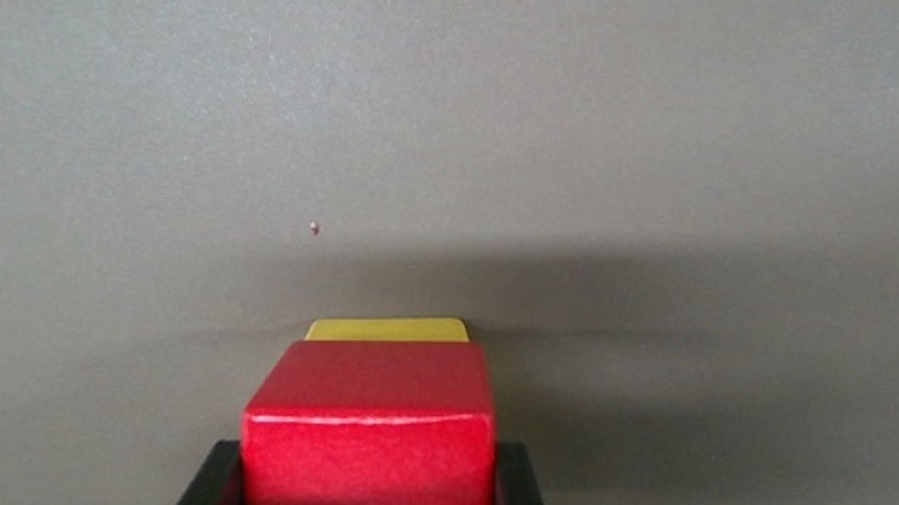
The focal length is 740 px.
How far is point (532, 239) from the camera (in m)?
0.238
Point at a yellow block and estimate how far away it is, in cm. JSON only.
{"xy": [432, 328], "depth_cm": 22.5}
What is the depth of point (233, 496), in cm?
14.4
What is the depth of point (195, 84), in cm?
23.2
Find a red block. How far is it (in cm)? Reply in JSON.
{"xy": [364, 434], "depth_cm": 14.5}
